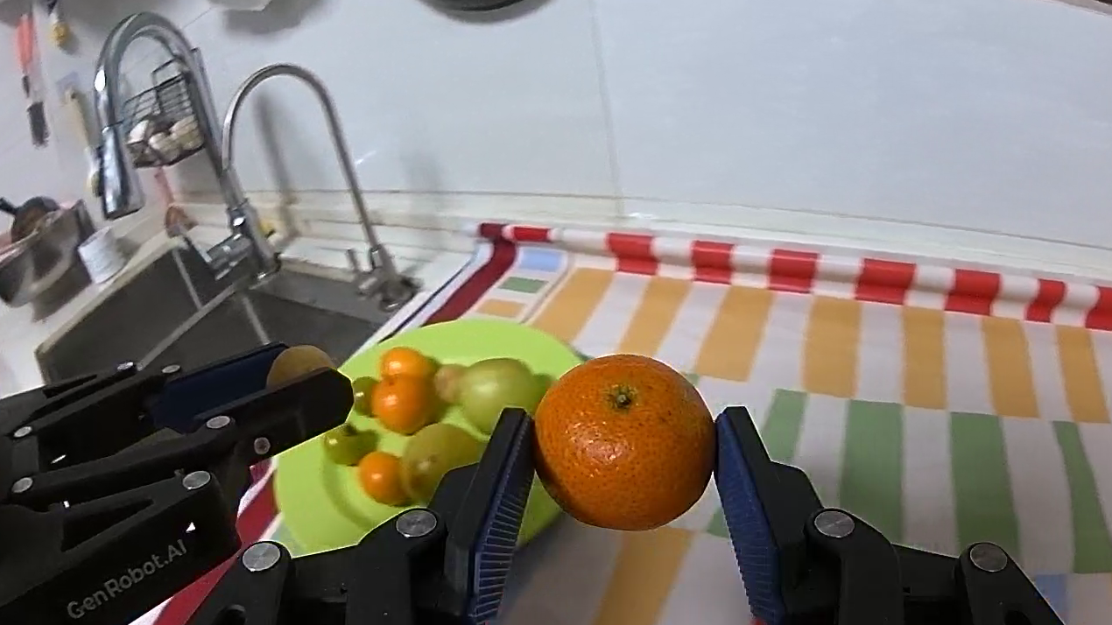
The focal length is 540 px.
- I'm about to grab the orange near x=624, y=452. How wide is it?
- ~3.8 centimetres.
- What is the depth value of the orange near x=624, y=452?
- ~10.3 centimetres.
